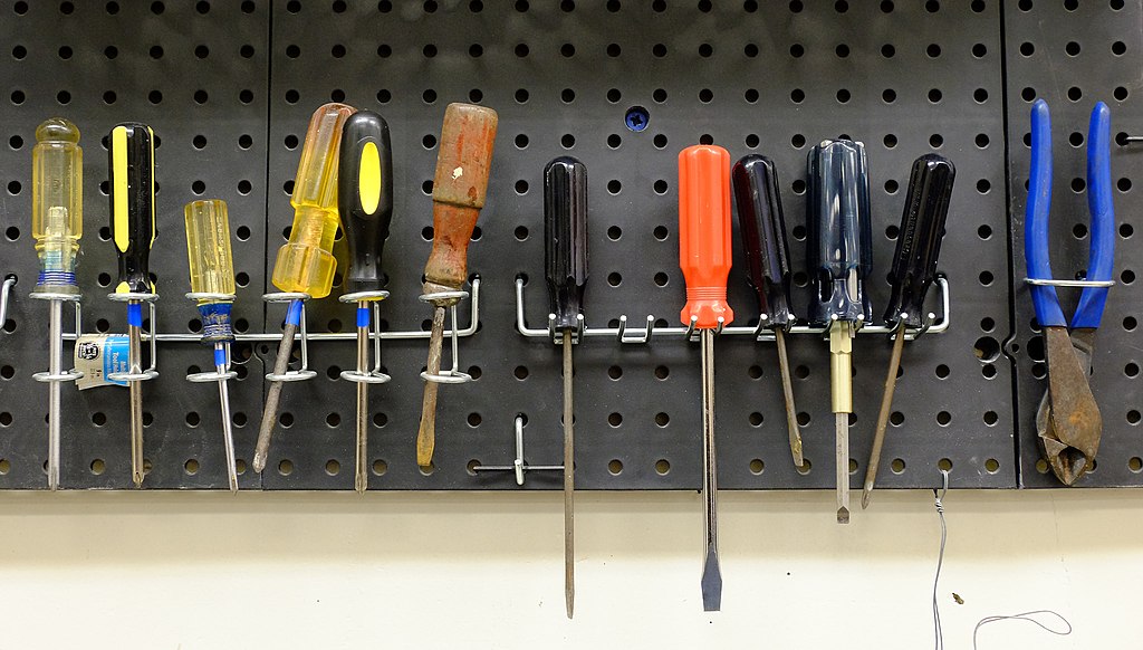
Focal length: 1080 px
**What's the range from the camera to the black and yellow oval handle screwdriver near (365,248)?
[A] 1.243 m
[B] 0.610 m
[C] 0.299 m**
B

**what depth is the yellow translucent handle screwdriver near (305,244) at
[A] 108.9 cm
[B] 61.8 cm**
B

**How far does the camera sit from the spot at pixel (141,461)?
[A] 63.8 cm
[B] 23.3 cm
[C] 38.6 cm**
A

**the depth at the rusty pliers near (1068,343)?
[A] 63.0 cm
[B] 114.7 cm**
A

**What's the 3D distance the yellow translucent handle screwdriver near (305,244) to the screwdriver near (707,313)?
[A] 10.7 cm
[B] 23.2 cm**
B

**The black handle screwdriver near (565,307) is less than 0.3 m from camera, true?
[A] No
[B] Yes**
A

